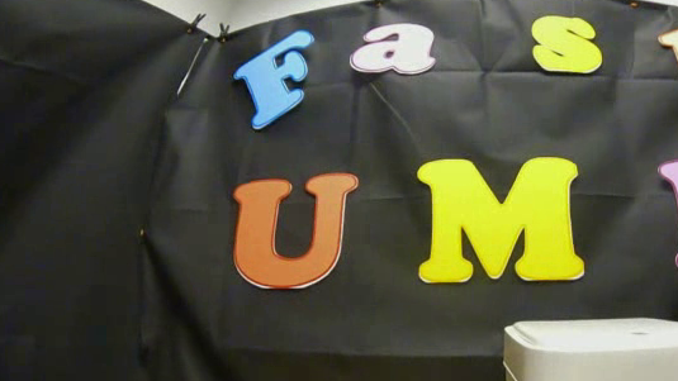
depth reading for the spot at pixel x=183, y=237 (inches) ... 36
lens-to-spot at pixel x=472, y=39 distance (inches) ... 38
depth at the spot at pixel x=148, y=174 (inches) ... 39
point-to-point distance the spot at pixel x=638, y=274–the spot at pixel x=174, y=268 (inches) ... 40
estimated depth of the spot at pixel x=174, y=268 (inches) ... 35
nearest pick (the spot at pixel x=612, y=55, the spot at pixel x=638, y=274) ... spot at pixel x=638, y=274
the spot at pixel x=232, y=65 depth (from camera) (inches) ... 45
